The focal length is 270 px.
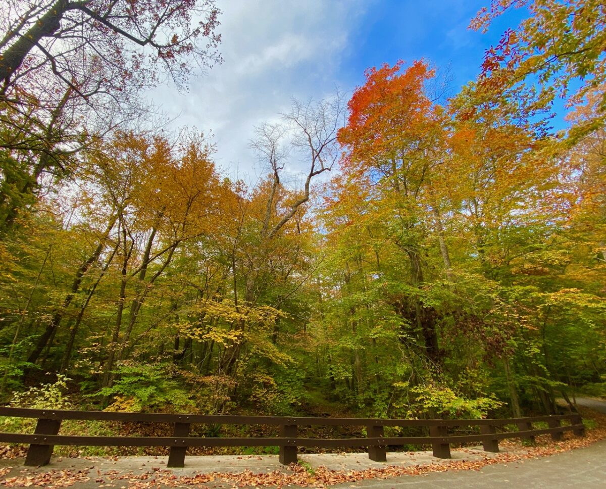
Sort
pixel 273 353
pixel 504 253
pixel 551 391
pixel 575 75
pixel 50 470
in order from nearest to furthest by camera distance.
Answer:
pixel 50 470, pixel 575 75, pixel 273 353, pixel 504 253, pixel 551 391

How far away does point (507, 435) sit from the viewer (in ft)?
22.3

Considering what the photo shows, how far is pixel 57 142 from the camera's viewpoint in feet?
14.2

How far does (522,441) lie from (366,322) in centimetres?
558

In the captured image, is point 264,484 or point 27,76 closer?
point 264,484

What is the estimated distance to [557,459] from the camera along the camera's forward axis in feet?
21.4

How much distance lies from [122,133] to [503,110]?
934cm

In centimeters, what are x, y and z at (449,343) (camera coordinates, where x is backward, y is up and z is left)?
(-954, -356, -525)

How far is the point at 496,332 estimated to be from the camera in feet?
27.0

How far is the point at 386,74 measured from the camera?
35.9 feet

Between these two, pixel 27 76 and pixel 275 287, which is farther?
pixel 275 287

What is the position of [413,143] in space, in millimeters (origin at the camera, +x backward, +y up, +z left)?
(-10164, 3856, -4243)

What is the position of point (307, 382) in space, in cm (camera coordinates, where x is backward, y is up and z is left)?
(-1730, -896, -28)

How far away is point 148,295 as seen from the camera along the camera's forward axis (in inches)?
356

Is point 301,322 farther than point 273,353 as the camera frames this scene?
Yes

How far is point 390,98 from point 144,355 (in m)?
13.5

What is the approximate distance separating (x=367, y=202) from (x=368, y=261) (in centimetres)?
309

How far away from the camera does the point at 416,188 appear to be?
10688 mm

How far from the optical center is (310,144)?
13344mm

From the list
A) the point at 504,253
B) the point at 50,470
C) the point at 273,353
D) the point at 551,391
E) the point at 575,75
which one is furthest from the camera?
the point at 551,391

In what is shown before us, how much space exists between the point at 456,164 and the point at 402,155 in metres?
2.33

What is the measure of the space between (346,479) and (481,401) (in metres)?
5.51

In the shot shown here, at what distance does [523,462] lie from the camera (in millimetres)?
5883
